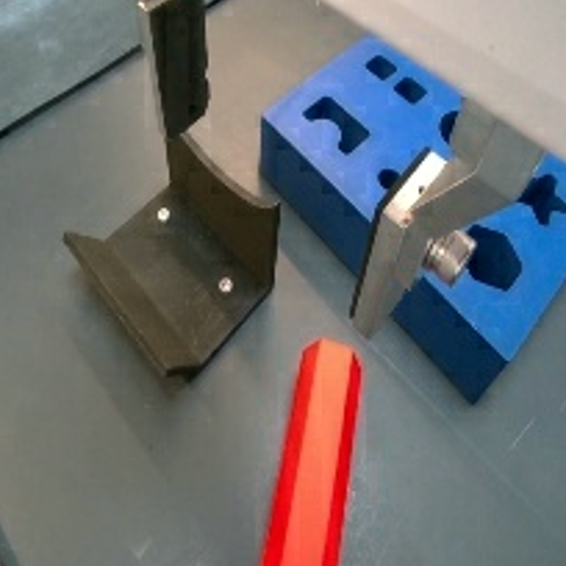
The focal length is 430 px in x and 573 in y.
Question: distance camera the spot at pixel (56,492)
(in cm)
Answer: 26.1

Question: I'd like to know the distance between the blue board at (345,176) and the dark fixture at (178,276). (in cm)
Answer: 14.0

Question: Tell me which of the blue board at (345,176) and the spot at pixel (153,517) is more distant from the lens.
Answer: blue board at (345,176)

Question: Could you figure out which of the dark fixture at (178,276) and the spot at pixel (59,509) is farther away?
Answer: dark fixture at (178,276)

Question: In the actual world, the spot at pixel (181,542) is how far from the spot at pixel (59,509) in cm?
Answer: 7.8

